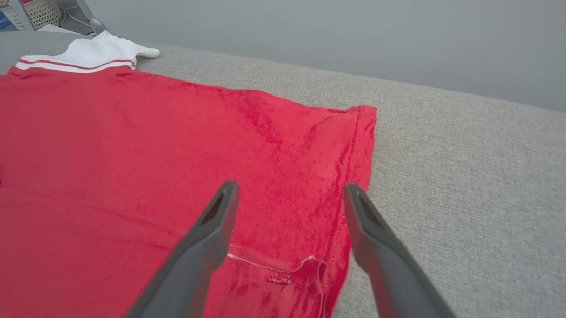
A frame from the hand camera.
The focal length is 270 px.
How do the plain grey wall at (368, 21) and the spot at (453, 111) compare, which is closer to the camera?
[A] the plain grey wall at (368, 21)
[B] the spot at (453, 111)
[B]
What's nearer the camera in this picture, the basket at (35, 4) or the spot at (452, 5)?
[A] the basket at (35, 4)
[B] the spot at (452, 5)
[B]
depth of the spot at (316, 18)
[A] 447 millimeters
[B] 684 millimeters
[A]
In terms of distance to the camera, which is greater: the spot at (180, 53) or the spot at (491, 127)?
[A] the spot at (491, 127)
[B] the spot at (180, 53)
[B]
Could you work out the distance between the basket at (35, 4) and the plain grey wall at (368, 21)?
[A] 2493 millimeters
[B] 1471 millimeters
[C] 4225 millimeters
[B]
How far is the spot at (420, 201) located from the spot at (180, 53)?
[A] 188 millimeters
[B] 334 millimeters
[B]
